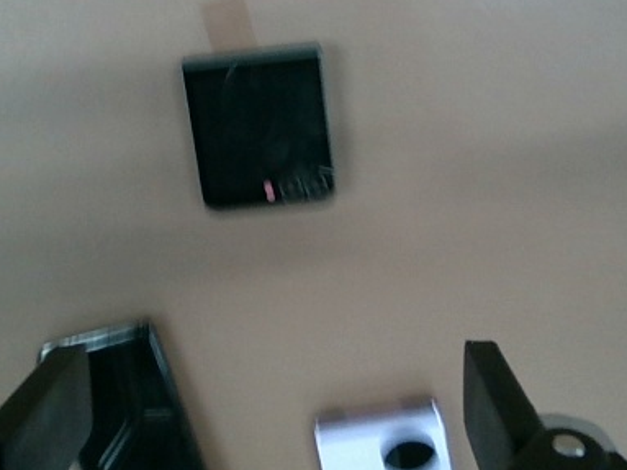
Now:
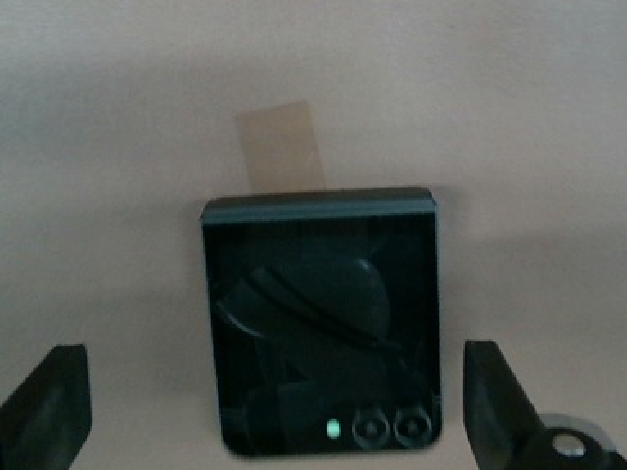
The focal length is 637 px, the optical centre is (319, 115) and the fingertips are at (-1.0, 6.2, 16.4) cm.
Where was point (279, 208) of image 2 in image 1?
[226, 56]
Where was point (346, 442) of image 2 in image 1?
[278, 196]
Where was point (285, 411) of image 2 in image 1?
[240, 177]
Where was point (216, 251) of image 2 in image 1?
[192, 84]
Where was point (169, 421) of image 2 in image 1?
[169, 211]
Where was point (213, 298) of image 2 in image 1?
[193, 112]
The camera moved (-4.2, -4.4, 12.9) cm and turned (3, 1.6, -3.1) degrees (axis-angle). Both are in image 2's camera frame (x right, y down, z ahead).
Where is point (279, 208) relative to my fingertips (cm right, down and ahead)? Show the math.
Match in image 1: (226, 56)
Lens distortion: small
Corrected for the turn = (226, 56) rotated by (-3, -1.6, 3.1) degrees = (211, 84)
Parallax in y = 84 - 208 = -124 px
Pixels from centre = 84 - 115 = -31 px
Depth = (focal length * move down - pixels from centre * move ahead) / parallax = (637 * (-4.4) - (-31) * 12.9) / (-124) = (-2802.8 - (-399.9)) / (-124) = -2402.9 / (-124) = 19.4 cm
Right of the camera = (x - centre x) * depth / focal length = (279 - 319) * 19.4 / 637 = -1.2 cm
Down from the camera = (y - centre y) * depth / focal length = (208 - 115) * 19.4 / 637 = 2.8 cm
Offset = (right, down, depth) - fingertips = (-1.2, 2.8, 19.4) - (-1.0, 6.2, 16.4) = (-0.2, -3.4, 3.0) cm
Between the fingers? no
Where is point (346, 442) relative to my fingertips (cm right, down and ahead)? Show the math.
Match in image 1: (278, 196)
Lens distortion: small
Corrected for the turn = (278, 196) rotated by (-3, -1.6, 3.1) degrees = (254, 228)
Parallax in y = 228 - 442 = -214 px
Pixels from centre = 228 - 115 = 113 px
Depth = (focal length * move down - pixels from centre * move ahead) / parallax = (637 * (-4.4) - 113 * 12.9) / (-214) = (-2802.8 - 1457.7) / (-214) = -4260.5 / (-214) = 19.9 cm
Right of the camera = (x - centre x) * depth / focal length = (346 - 319) * 19.9 / 637 = 0.8 cm
Down from the camera = (y - centre y) * depth / focal length = (442 - 115) * 19.9 / 637 = 10.2 cm
Offset = (right, down, depth) - fingertips = (0.8, 10.2, 19.9) - (-1.0, 6.2, 16.4) = (1.8, 4.0, 3.5) cm
Between the fingers? no
